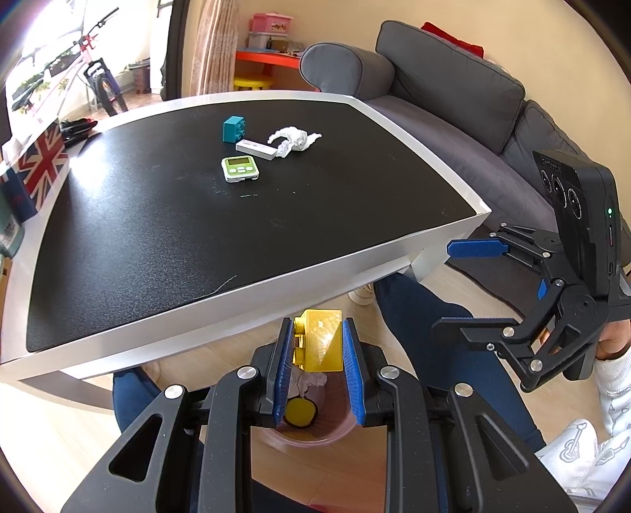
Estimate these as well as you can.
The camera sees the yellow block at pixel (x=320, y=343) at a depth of 11.4 cm.
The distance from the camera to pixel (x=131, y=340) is 15.0 cm.
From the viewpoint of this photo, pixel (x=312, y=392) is 53.6 cm away.
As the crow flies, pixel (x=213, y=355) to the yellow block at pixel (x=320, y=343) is 54.7 cm.
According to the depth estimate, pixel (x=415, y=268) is 57.7 cm from the camera.
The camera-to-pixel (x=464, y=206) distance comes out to 35.6 cm.
